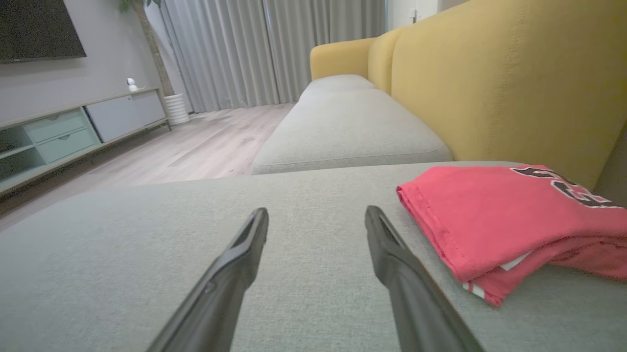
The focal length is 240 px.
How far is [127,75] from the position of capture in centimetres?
259.0

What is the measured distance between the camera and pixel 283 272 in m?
0.24

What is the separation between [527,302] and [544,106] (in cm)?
46.6

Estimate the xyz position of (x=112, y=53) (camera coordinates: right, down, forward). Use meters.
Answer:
(-2.105, -1.486, 2.415)

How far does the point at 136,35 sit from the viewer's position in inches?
107.35

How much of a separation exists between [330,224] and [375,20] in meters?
3.66

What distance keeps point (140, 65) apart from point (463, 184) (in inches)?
145.48

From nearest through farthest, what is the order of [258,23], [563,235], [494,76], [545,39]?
[563,235]
[545,39]
[494,76]
[258,23]

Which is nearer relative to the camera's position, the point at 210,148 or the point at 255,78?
the point at 210,148

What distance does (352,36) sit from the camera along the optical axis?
315.6 centimetres

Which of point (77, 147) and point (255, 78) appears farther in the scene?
point (255, 78)

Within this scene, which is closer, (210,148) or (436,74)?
(436,74)

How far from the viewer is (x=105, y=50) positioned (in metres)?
2.33

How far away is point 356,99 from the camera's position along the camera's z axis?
43.37 inches

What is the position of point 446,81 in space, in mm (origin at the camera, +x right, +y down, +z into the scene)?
(371, -320, 666)

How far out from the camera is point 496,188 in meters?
0.25

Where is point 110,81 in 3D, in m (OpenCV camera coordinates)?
(-2.084, -1.171, 2.384)

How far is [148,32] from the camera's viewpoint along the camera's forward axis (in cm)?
268.0

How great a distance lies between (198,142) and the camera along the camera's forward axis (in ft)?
7.30

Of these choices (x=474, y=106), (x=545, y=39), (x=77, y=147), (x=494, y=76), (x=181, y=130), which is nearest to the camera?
(x=545, y=39)

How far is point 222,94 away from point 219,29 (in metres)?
0.85

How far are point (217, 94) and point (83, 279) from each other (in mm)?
3990

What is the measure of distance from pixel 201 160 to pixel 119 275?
167.9 centimetres
